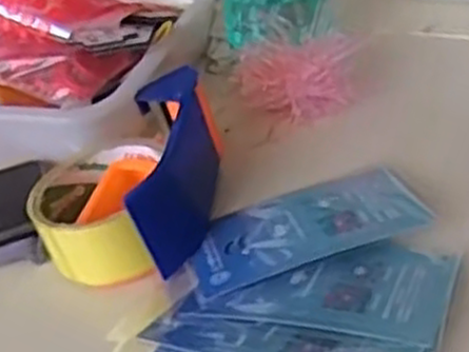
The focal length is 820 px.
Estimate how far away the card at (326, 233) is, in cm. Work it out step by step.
Edge pixels: (191, 265), (412, 191)
Physical size ≈ 13.7 cm
Apparent size = √((412 - 191)² + (265 - 191)²) = 233 px
Distance = focal length × physical size / apparent size = 820 × 13.7 / 233 = 48.2 cm
